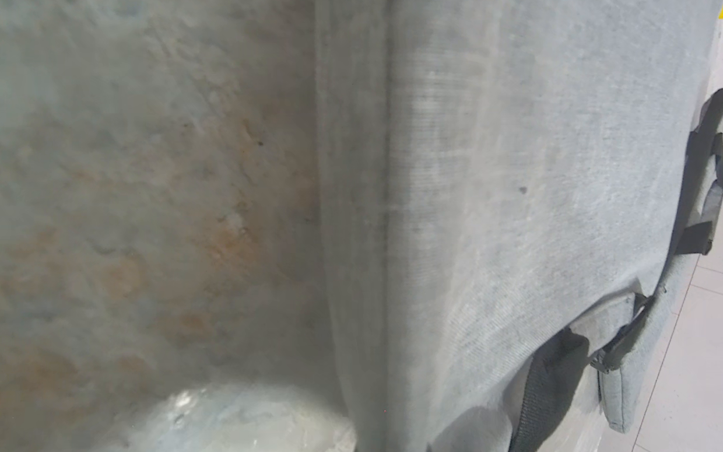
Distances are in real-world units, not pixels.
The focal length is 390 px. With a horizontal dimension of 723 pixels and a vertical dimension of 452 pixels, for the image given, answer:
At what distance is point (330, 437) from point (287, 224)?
7.1 cm

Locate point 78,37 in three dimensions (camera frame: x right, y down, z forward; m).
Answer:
(-0.043, -0.027, 0.063)

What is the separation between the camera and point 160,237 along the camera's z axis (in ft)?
0.259

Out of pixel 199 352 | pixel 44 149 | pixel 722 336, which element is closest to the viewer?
pixel 44 149

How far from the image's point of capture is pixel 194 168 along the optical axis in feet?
0.261

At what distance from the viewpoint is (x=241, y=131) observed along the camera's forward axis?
0.273 ft

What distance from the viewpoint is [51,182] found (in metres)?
0.066

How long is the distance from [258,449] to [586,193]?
12.5cm

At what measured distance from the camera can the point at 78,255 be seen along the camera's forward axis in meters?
0.071

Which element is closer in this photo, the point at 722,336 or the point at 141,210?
the point at 141,210

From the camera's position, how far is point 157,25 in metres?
0.069

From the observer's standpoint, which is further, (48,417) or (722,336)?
(722,336)

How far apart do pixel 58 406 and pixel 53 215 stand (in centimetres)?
3.3

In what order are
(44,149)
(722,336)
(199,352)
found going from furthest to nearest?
(722,336), (199,352), (44,149)

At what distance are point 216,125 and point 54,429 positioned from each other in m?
0.059

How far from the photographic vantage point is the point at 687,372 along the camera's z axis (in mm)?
666

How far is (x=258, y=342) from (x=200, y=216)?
3.4 centimetres

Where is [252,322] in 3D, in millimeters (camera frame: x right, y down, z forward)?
(-26, 21, 97)

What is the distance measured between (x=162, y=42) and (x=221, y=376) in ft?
0.223

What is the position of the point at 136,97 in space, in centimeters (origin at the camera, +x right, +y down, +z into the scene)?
(-3.8, -2.1, 7.0)

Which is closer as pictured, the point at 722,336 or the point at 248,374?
the point at 248,374

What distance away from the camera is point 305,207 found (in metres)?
0.098

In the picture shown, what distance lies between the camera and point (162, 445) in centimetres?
9.1
